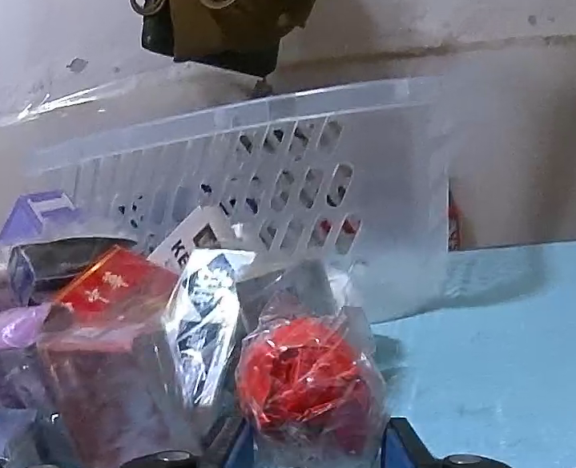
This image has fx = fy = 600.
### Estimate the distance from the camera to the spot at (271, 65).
101.7 centimetres

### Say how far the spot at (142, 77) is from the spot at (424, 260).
89.5 centimetres

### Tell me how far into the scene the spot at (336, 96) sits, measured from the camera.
28.9 centimetres

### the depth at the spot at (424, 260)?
32.4 centimetres

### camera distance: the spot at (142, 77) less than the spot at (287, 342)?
no

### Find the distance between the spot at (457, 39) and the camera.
111.8 centimetres

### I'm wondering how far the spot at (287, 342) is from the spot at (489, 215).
111.7 centimetres

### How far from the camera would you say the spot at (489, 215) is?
117.4 centimetres

